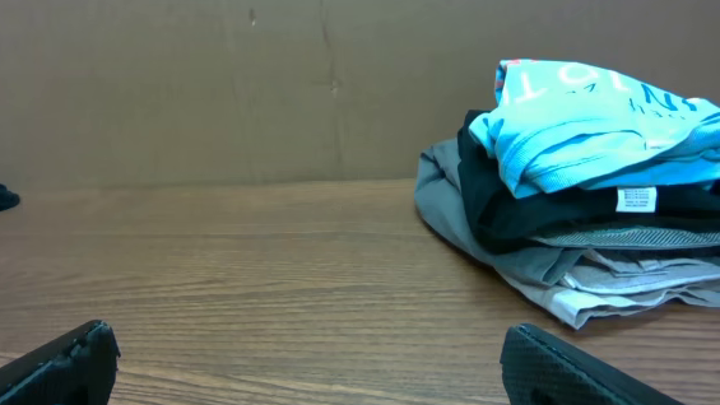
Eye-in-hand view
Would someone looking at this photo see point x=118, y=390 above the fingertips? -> no
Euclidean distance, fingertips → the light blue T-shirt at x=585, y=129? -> 32.4 cm
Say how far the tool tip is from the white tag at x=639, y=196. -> 31.7 cm
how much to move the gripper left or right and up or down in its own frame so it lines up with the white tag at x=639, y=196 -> right 24.0 cm; down 5.5 cm
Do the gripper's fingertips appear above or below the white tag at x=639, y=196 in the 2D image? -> below
